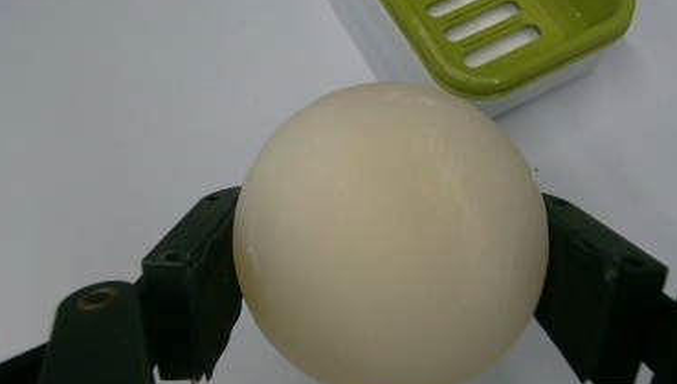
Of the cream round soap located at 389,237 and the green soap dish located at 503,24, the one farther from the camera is the green soap dish.
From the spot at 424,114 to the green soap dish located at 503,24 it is 15.8 centimeters.
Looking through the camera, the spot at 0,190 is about 20.1 centimeters away.
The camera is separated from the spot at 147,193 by 19.2 centimeters.
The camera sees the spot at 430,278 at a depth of 6.2 centimeters.
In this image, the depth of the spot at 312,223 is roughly 6.6 centimeters.
